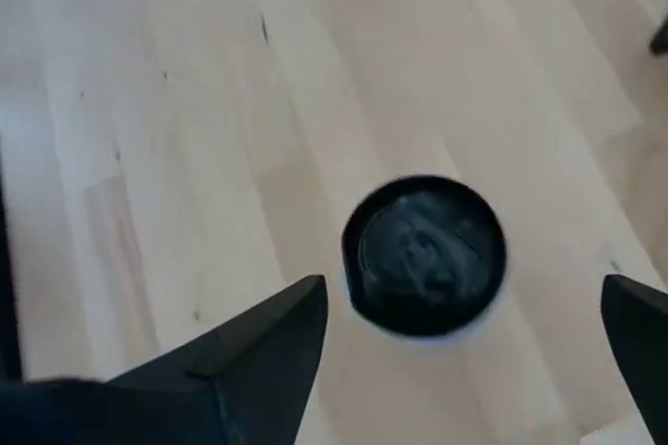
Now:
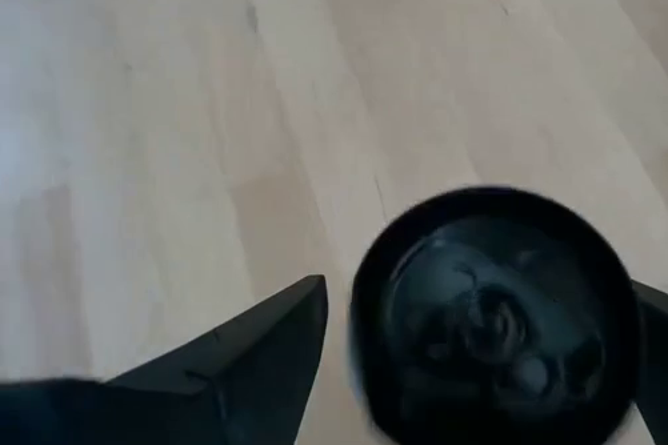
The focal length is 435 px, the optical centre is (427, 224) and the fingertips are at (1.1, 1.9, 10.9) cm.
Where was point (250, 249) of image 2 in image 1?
[275, 229]
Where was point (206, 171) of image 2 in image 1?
[234, 162]
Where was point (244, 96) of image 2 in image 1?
[261, 97]
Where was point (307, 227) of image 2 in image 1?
[318, 207]
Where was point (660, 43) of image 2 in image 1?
[608, 41]
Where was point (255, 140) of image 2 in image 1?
[272, 135]
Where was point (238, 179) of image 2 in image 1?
[260, 168]
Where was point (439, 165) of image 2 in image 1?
[421, 153]
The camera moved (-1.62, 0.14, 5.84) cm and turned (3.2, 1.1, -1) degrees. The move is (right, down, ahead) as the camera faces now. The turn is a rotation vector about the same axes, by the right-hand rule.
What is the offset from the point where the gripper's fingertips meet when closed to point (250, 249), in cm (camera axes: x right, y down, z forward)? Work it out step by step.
Match in image 1: (275, 229)
Lens distortion: small, but the point shifts too little to triangulate reliably
Estimated depth: about 24.7 cm
Right of the camera: about -10.2 cm
Down from the camera: about 1.5 cm
Offset = (right, down, depth) - fingertips = (-10.2, 1.5, 24.7) - (1.1, 1.9, 10.9) = (-11.3, -0.4, 13.8) cm
Would the fingertips close on that exact spot? no
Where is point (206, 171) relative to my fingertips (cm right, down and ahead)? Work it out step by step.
Match in image 1: (234, 162)
Lens distortion: small, but the point shifts too little to triangulate reliably
Estimated depth: about 26.4 cm
Right of the camera: about -13.6 cm
Down from the camera: about -3.2 cm
Offset = (right, down, depth) - fingertips = (-13.6, -3.2, 26.4) - (1.1, 1.9, 10.9) = (-14.7, -5.1, 15.5) cm
Would the fingertips close on that exact spot? no
